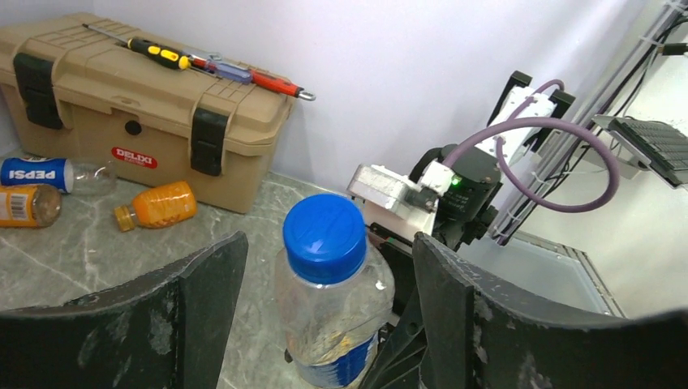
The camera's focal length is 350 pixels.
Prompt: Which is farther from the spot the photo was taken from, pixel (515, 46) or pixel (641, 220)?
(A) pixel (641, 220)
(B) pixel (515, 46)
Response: A

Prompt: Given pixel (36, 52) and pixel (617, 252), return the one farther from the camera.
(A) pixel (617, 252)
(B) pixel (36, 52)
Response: A

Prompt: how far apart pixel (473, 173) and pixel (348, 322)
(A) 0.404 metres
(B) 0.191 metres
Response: B

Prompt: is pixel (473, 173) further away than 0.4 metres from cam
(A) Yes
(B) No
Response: B

